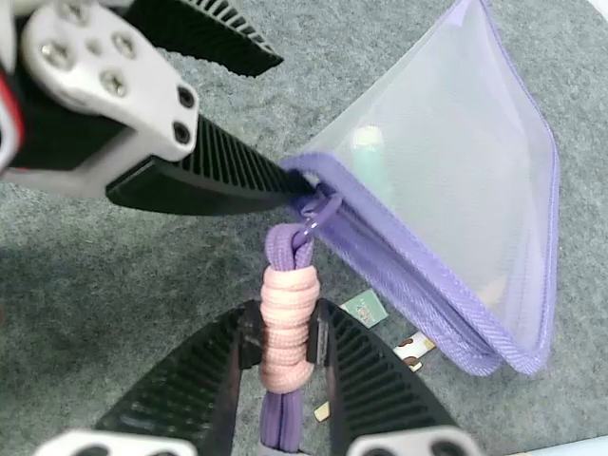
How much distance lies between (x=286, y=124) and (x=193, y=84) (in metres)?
0.062

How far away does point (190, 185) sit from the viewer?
0.104m

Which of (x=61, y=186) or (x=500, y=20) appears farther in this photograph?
(x=500, y=20)

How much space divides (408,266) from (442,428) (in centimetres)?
7.6

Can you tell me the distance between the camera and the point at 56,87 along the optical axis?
7.7cm

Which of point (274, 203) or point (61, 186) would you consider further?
point (274, 203)

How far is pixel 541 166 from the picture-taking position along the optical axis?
0.961 feet

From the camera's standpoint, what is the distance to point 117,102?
8.2cm

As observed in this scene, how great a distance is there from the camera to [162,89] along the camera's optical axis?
0.093 meters

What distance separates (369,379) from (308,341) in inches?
1.19

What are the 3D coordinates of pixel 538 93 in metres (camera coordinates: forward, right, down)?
(0.330, 0.172, -0.104)

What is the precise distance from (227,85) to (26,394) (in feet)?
0.640

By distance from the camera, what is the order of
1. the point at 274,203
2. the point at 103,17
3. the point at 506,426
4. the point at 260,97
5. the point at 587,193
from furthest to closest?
the point at 587,193 > the point at 260,97 > the point at 506,426 > the point at 274,203 > the point at 103,17

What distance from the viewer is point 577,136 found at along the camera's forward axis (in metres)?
0.322

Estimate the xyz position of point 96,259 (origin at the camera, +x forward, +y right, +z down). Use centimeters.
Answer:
(21.1, -10.7, 1.5)

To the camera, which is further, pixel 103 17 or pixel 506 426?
pixel 506 426

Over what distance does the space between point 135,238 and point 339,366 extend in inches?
6.17

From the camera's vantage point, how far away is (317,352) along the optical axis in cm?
11.8

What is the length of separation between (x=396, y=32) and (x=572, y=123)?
0.491ft

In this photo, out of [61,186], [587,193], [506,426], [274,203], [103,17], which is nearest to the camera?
[103,17]

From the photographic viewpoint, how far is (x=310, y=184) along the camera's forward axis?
14.8cm

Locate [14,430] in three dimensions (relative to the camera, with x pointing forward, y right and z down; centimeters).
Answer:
(17.8, -12.5, 8.5)

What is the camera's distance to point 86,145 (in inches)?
3.65
